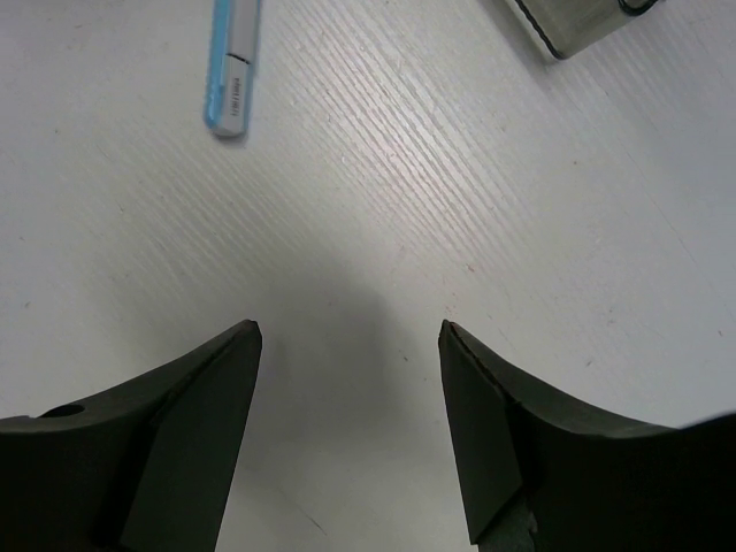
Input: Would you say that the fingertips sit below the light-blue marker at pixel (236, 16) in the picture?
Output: yes
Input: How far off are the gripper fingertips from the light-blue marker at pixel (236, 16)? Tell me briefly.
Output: roughly 14.4 centimeters
